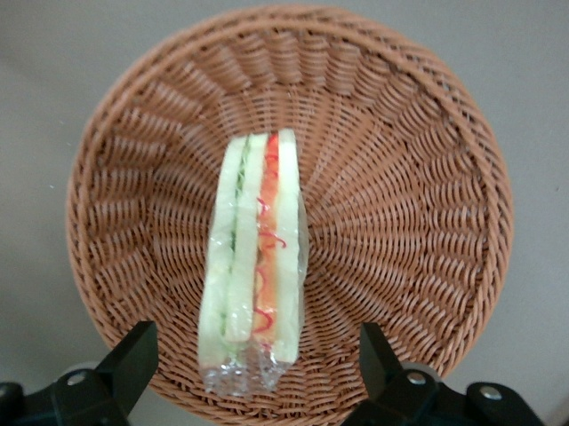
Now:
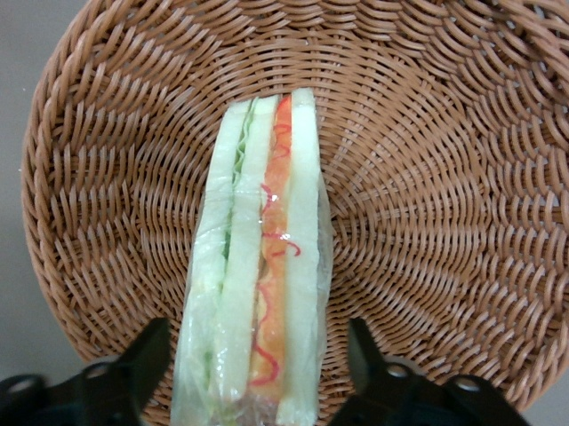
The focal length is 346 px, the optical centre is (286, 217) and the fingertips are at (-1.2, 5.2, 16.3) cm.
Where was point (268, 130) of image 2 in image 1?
[261, 159]
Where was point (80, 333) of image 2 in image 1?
[106, 318]
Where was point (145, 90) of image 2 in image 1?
[165, 126]
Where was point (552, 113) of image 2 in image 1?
[459, 151]
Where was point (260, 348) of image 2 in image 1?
[259, 308]
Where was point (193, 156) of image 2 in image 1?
[200, 177]
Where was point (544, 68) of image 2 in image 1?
[451, 121]
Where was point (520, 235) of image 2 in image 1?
[448, 238]
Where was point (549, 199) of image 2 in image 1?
[464, 211]
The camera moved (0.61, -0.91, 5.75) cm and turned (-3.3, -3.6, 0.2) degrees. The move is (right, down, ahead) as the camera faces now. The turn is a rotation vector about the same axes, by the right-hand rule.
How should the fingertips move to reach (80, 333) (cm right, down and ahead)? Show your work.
Match in image 1: (106, 318)
Lens distortion: small
With the camera's turn undone = (106, 318) rotated by (3.3, 3.6, -0.2) degrees = (135, 295)
Shift in x = 135 - 80 = 55 px
Pixels from centre = 135 - 286 = -151 px
Depth = (focal length · move right - pixels from centre · move ahead) / shift = (346 · 0.61 - (-151) · 5.75) / 55 = (211.06 - (-868.25)) / 55 = 1079.31 / 55 = 19.6 cm
Right of the camera = (x - centre x) · depth / focal length = (80 - 286) · 19.6 / 346 = -11.7 cm
Down from the camera = (y - centre y) · depth / focal length = (333 - 217) · 19.6 / 346 = 6.6 cm
Offset = (right, down, depth) - fingertips = (-11.7, 6.6, 19.6) - (-1.2, 5.2, 16.3) = (-10.5, 1.4, 3.3) cm
Between the fingers? no
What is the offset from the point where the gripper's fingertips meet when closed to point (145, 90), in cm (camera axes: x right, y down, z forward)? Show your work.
Match in image 1: (165, 126)
Lens distortion: small
With the camera's turn undone = (165, 126) rotated by (3.3, 3.6, -0.2) degrees = (187, 107)
Shift in x = 187 - 145 = 42 px
Pixels from centre = 187 - 286 = -99 px
Depth = (focal length · move right - pixels from centre · move ahead) / shift = (346 · 0.61 - (-99) · 5.75) / 42 = (211.06 - (-569.25)) / 42 = 780.31 / 42 = 18.6 cm
Right of the camera = (x - centre x) · depth / focal length = (145 - 286) · 18.6 / 346 = -7.6 cm
Down from the camera = (y - centre y) · depth / focal length = (90 - 217) · 18.6 / 346 = -6.8 cm
Offset = (right, down, depth) - fingertips = (-7.6, -6.8, 18.6) - (-1.2, 5.2, 16.3) = (-6.4, -12.0, 2.3) cm
Between the fingers? no
